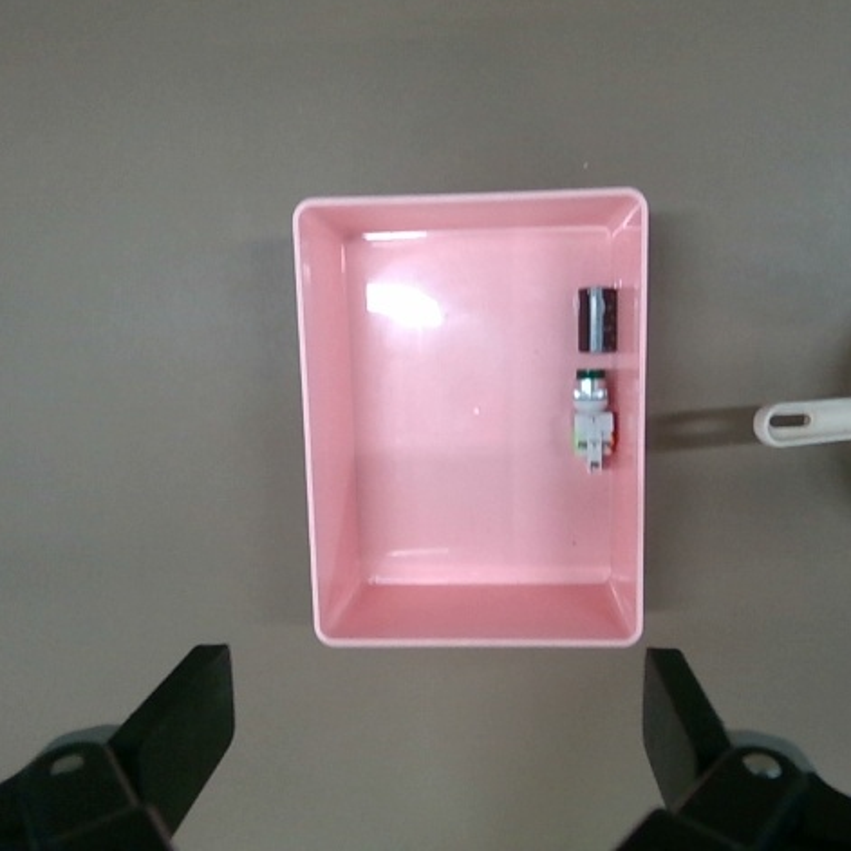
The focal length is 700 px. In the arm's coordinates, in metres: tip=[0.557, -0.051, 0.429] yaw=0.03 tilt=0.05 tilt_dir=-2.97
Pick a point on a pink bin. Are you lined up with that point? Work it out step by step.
Pink bin: pixel (463, 530)
Where the gripper would land: (496, 449)
Gap right in the picture ≈ -0.030 m
Gap up in the picture ≈ -0.070 m
Picture right, in the arm's axes = (cos(yaw), sin(yaw)) = (cos(0.03), sin(0.03)) = (1.000, 0.030)
Picture up, in the arm's axes = (-sin(yaw), cos(yaw)) = (-0.030, 1.000)
Move = gap right × picture right + gap up × picture up = -0.030 × (1.000, 0.030) + (-0.070) × (-0.030, 1.000) = (-0.028, -0.071) m
New position = tip + move = (0.557, -0.051) + (-0.028, -0.071) = (0.529, -0.122) m
Distance to move = √((-0.028)² + (-0.071)²) = 0.076 m
Lined up (within 0.02 m)? 0.076 ≥ 0.02, so no
